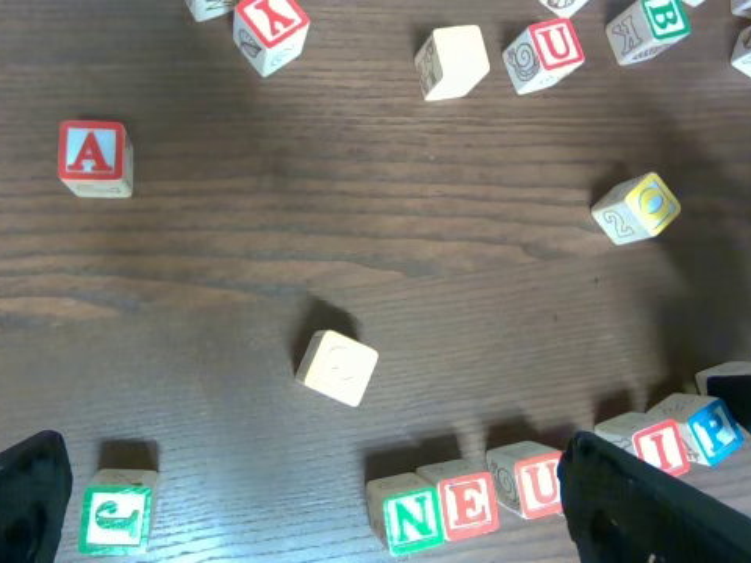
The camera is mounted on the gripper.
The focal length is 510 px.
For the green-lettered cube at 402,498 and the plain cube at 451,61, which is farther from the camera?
I think the plain cube.
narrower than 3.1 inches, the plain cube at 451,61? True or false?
true
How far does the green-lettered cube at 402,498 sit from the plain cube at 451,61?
The distance is about 23.8 centimetres.
